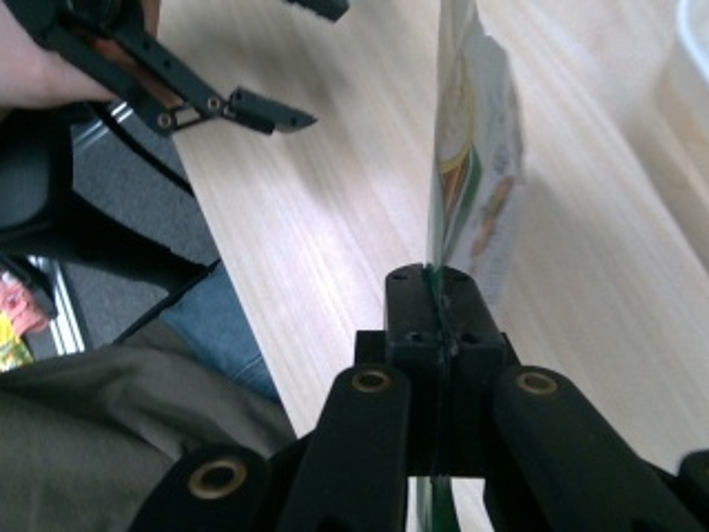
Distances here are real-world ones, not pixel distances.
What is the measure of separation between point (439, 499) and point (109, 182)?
136.3 centimetres

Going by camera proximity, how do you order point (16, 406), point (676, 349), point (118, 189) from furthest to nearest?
1. point (118, 189)
2. point (16, 406)
3. point (676, 349)

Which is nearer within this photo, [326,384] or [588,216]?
[588,216]

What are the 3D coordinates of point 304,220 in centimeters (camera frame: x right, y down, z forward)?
(-2.9, -2.7, 28.7)

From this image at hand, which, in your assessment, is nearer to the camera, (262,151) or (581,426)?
(581,426)

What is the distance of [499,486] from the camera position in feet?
0.223

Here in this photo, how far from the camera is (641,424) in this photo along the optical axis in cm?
21.4

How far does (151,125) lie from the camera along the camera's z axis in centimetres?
21.5

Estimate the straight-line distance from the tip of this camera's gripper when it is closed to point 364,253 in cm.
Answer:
16.0

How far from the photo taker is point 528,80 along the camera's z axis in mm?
245

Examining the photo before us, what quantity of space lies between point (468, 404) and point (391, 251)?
19.1 centimetres

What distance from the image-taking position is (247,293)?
0.972ft

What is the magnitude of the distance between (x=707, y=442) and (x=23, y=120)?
425mm

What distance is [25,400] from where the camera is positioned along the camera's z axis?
367mm

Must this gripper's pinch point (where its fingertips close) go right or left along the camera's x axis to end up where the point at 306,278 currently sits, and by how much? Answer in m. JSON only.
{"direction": "left", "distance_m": 0.041}

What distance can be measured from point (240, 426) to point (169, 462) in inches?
2.12

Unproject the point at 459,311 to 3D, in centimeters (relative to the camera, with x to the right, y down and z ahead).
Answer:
(1.9, 0.8, 8.7)

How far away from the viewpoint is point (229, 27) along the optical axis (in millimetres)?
318

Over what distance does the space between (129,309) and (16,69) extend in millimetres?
1084

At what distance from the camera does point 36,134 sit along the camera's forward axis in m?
0.318

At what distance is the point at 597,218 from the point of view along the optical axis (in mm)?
228

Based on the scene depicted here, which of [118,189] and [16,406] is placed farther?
[118,189]

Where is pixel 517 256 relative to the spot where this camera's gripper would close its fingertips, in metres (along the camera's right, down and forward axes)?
(0.069, -0.012, 0.129)

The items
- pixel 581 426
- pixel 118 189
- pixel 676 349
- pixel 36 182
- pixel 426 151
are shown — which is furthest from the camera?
pixel 118 189

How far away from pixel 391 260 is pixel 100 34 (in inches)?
6.65

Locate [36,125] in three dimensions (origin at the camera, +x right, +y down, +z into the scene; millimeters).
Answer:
(-205, -91, 319)

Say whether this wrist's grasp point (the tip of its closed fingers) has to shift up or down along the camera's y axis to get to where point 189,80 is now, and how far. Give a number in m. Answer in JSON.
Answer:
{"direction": "up", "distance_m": 0.088}
